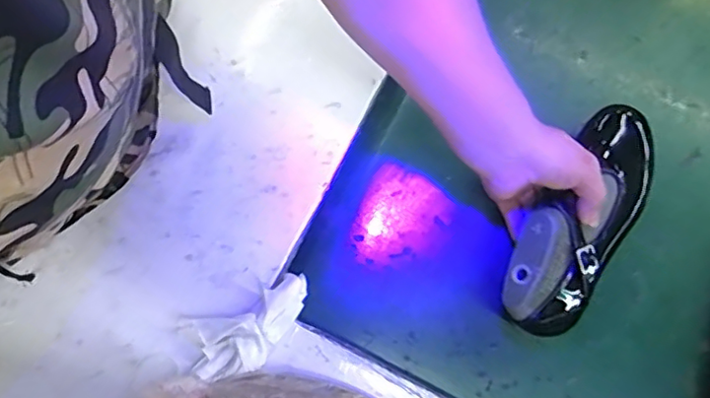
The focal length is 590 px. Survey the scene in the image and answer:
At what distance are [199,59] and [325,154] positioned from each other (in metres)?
0.159

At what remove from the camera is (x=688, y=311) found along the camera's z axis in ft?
1.946

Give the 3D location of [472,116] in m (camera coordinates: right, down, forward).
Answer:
(0.084, -0.059, 0.419)

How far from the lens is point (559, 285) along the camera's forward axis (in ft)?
1.722

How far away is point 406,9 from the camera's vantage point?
35.4cm

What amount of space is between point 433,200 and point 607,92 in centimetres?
22.5

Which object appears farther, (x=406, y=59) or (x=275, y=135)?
(x=275, y=135)

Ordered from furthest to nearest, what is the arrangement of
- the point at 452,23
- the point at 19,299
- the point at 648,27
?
the point at 648,27 → the point at 19,299 → the point at 452,23

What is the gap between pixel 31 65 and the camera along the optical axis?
237 mm

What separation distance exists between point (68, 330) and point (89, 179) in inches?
10.93

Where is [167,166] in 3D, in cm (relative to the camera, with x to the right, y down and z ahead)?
(-18.0, -3.1, 56.5)

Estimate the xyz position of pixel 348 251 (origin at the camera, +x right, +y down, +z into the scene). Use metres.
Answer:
(-0.007, 0.054, 0.598)

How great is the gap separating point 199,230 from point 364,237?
0.532 feet

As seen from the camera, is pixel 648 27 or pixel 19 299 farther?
pixel 648 27

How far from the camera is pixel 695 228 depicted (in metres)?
0.606

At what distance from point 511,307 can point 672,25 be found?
15.79 inches

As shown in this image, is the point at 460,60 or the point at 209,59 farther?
the point at 209,59

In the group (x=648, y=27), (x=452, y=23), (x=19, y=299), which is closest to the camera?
(x=452, y=23)

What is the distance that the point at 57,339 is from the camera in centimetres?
54.3

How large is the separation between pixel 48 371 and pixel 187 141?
24.4cm

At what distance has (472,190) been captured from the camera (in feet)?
2.013

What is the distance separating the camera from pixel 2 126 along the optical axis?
0.762 ft

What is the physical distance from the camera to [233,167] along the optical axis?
56.3 centimetres
